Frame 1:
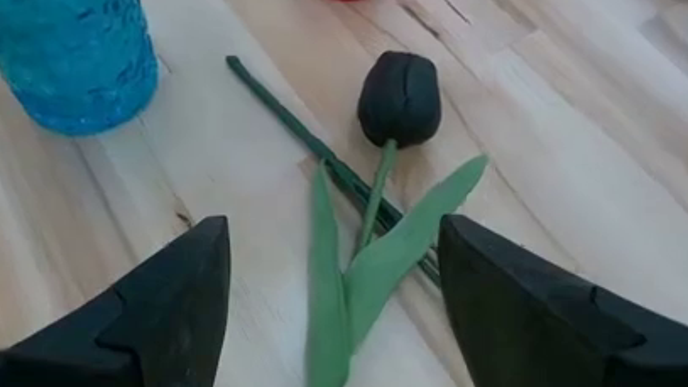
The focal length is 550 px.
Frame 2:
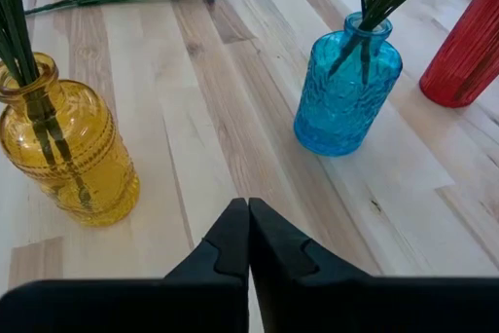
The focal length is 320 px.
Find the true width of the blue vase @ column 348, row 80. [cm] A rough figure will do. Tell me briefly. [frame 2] I'd say 6 cm.
